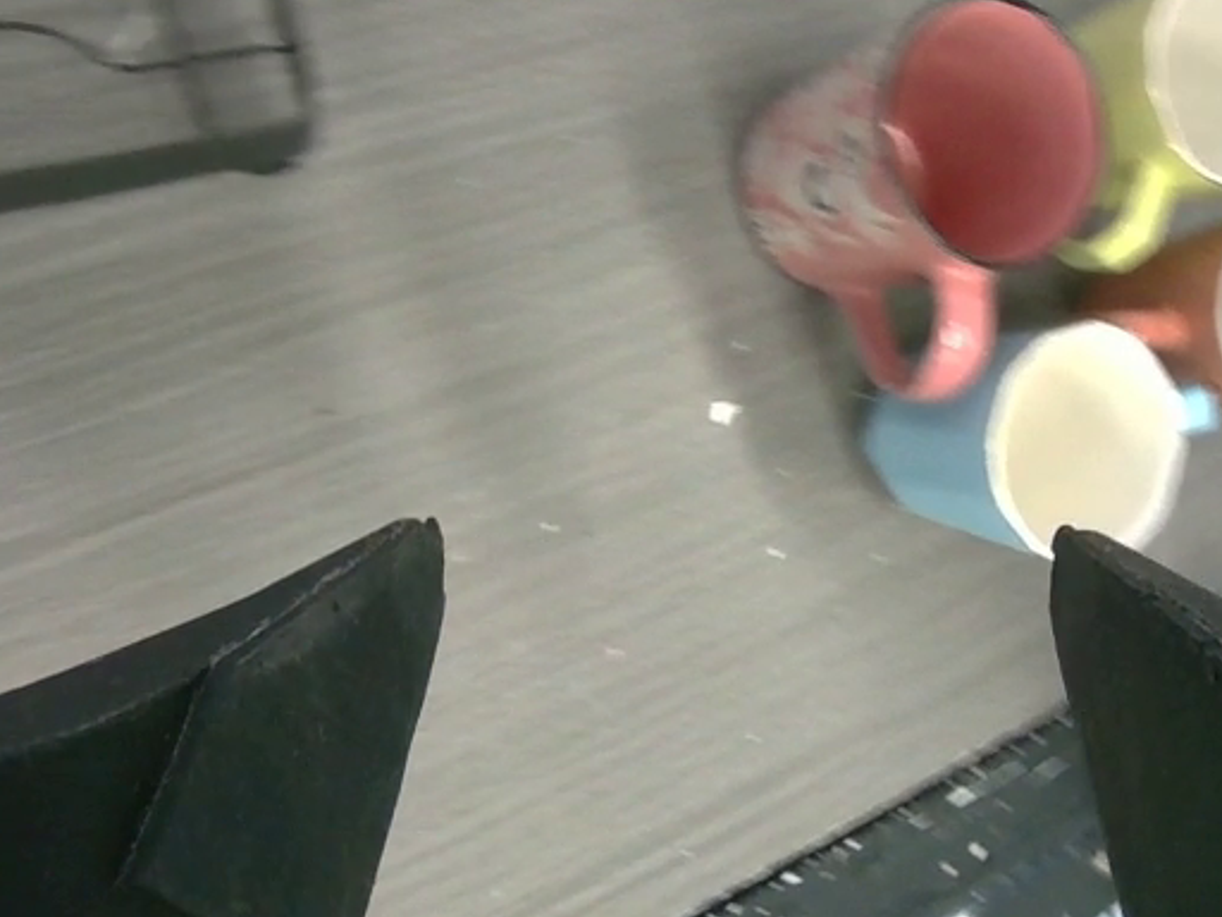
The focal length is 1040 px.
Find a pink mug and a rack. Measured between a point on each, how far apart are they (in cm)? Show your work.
Pink mug: at (898, 185), depth ≈ 31.4 cm
Rack: at (27, 41), depth ≈ 32.0 cm
Difference across the image ≈ 27.6 cm
Depth difference = 32.0 - 31.4 = 0.6 cm
Distance = √(difference across the image² + depth difference²) = √(27.6² + 0.6²) = 27.6 cm
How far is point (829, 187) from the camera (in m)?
0.347
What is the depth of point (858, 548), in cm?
44.7
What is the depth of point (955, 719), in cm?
47.0
